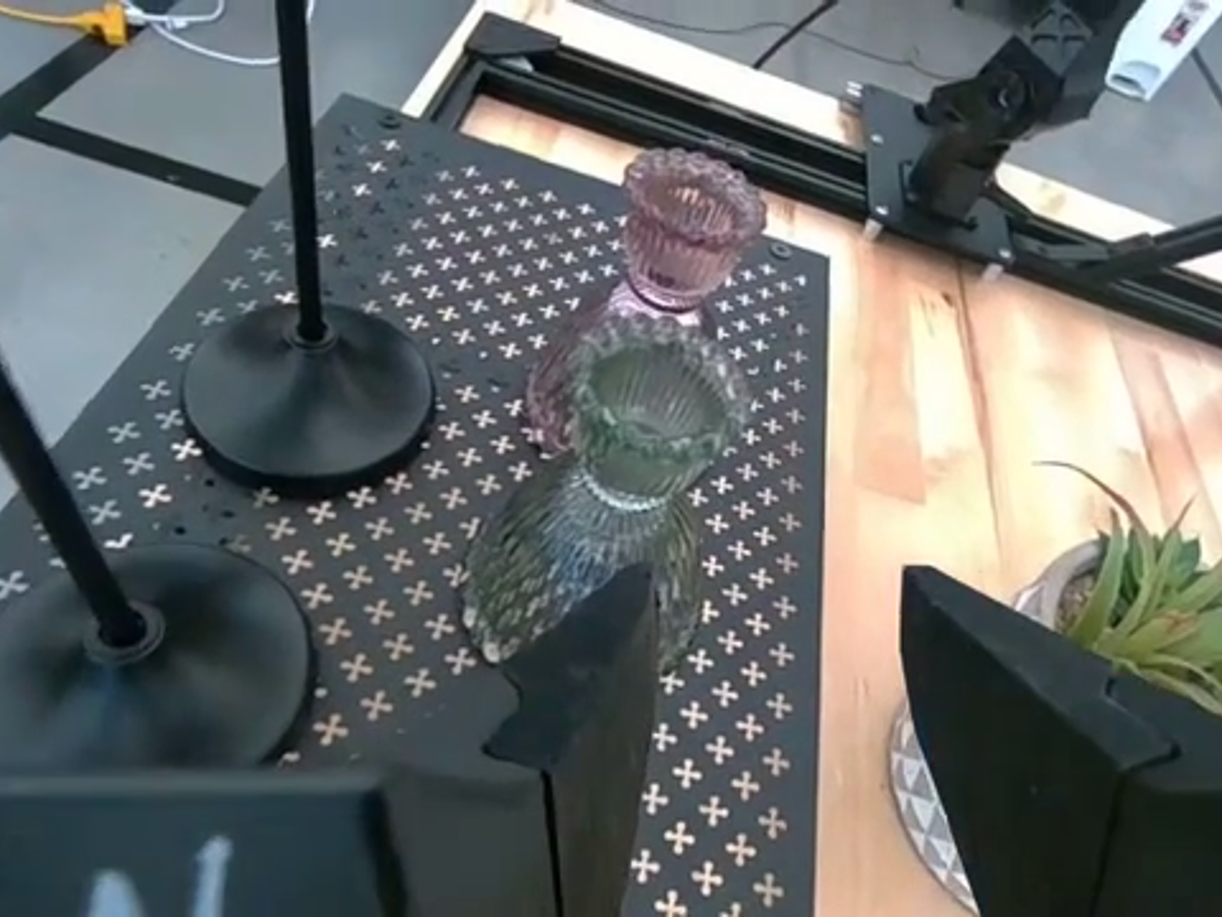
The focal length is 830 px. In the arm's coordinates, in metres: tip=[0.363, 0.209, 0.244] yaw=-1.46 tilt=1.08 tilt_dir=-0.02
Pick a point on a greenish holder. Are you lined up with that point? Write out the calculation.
Greenish holder: at (614, 513)
Going straight down, the gripper lands at: (630, 860)
Offset right in the image ~ -0.018 m
Offset up in the image ~ 0.057 m
Image right, in the arm's axes = (cos(yaw), sin(yaw)) = (cos(-1.46), sin(-1.46)) = (0.111, -0.994)
Image up, in the arm's axes = (-sin(yaw), cos(yaw)) = (0.994, 0.111)
Move = offset right * image right + offset up * image up = -0.018 * (0.111, -0.994) + 0.057 * (0.994, 0.111) = (0.055, 0.024) m
Goal = tip + move = (0.363, 0.209) + (0.055, 0.024) = (0.418, 0.233) m
Distance to move = sqrt(0.055**2 + 0.024**2) = 0.060 m
Lined up (within 0.02 m)? 0.060 >= 0.02, so no
